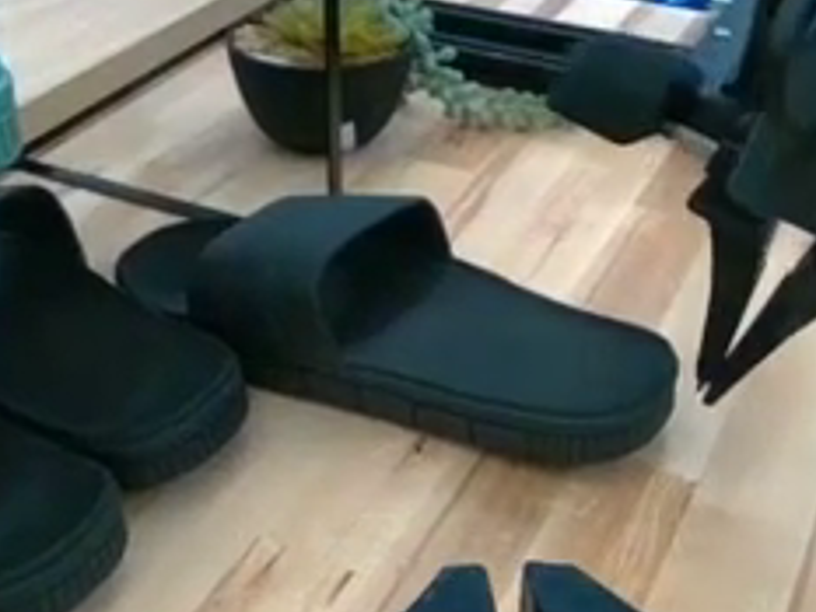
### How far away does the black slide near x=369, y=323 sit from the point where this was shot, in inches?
Approximately 18.5 inches.

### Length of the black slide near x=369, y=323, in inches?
It measures roughly 9.5 inches.

